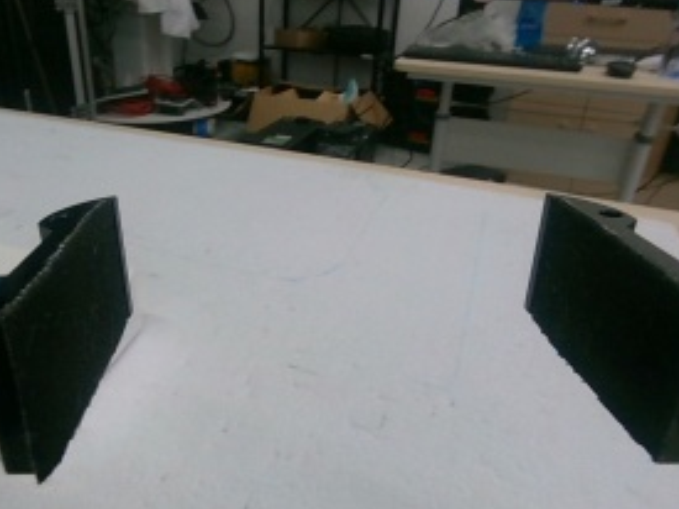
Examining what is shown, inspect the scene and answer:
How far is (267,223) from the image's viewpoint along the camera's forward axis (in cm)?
34.7

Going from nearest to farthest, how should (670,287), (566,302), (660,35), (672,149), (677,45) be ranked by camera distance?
(670,287)
(566,302)
(677,45)
(660,35)
(672,149)

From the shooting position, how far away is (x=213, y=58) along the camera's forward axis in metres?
3.548

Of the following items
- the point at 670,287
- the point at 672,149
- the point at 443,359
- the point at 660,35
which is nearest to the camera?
the point at 670,287

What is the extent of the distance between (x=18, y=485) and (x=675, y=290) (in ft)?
0.594

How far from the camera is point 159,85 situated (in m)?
2.850

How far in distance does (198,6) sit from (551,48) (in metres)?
2.411

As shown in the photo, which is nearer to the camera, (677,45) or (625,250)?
(625,250)

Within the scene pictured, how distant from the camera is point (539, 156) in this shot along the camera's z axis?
5.983ft

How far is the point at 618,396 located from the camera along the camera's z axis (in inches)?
3.62

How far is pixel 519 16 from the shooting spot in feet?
5.538

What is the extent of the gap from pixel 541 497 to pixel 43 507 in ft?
0.514

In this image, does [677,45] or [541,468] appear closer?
[541,468]

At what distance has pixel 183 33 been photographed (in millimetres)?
2744

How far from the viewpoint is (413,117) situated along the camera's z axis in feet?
9.573

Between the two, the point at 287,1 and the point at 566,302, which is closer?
the point at 566,302

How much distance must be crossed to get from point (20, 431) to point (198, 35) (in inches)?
151.45

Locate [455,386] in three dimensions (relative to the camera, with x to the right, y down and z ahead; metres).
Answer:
(0.046, 0.054, 0.223)

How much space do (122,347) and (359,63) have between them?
3226mm

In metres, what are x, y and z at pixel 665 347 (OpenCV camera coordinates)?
(0.046, 0.013, 0.081)

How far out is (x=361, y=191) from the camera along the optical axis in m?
0.412

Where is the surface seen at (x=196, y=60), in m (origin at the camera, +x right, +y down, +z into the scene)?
(-0.976, -1.314, 3.549)

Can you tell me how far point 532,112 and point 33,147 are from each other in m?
2.306
